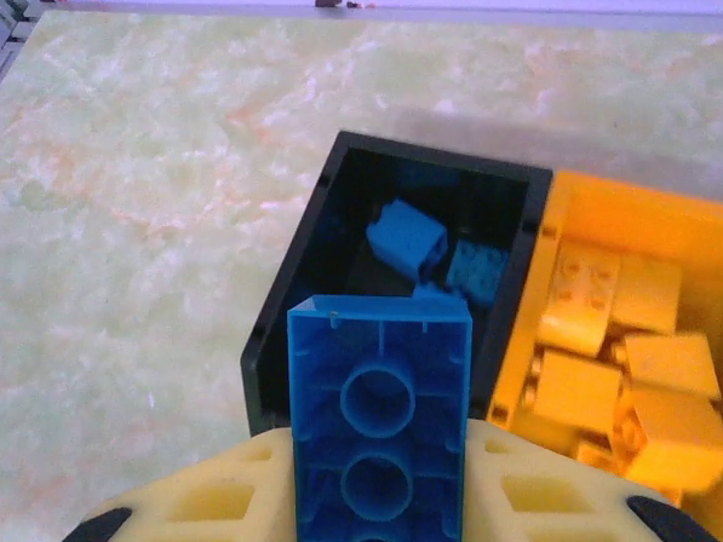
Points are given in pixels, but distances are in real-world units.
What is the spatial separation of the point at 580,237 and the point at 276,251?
0.664 ft

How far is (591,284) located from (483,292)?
0.193ft

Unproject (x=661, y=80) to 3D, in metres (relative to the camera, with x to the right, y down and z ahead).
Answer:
(0.211, -0.134, 0.324)

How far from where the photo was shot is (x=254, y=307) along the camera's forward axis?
0.333 meters

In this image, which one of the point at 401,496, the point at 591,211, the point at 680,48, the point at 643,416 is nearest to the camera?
the point at 401,496

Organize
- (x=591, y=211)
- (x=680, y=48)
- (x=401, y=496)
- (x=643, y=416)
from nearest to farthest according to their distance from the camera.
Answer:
(x=401, y=496), (x=643, y=416), (x=591, y=211), (x=680, y=48)

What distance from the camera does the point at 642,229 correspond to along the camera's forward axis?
23.5 cm

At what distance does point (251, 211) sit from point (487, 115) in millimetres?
191

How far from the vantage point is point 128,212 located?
0.387 metres

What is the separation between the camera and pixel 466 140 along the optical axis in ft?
1.119

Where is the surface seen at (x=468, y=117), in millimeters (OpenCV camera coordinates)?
(79, -114, 348)

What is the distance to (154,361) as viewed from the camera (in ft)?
1.102

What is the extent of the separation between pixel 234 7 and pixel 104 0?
17.0 cm

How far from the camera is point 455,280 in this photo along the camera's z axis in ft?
0.937

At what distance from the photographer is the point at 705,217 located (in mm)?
212

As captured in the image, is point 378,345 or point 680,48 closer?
point 378,345

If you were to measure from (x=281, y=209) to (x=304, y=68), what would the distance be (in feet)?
0.442

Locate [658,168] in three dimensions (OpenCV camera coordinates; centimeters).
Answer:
(19.5, -6.7, 30.3)

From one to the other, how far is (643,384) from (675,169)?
154 mm

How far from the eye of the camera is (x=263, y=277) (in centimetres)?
34.0

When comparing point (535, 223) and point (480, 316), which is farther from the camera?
point (480, 316)

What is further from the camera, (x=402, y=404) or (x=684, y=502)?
(x=684, y=502)

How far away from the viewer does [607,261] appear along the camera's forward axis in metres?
0.252
